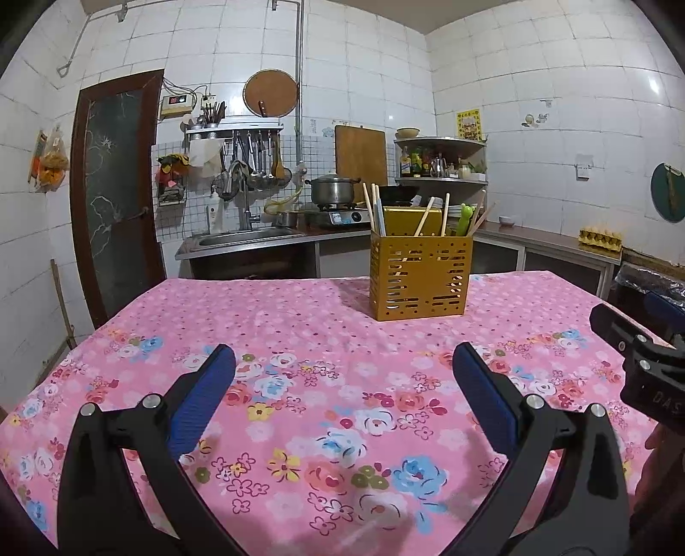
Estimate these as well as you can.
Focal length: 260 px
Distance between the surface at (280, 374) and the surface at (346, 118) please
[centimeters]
Roughly 187.6 cm.
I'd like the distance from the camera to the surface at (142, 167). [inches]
The depth is 45.0 in.
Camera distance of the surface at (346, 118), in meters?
Close to 1.686 m.
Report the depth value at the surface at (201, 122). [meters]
It's 1.185 m away.
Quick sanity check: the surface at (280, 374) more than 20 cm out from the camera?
yes
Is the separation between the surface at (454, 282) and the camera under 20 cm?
no
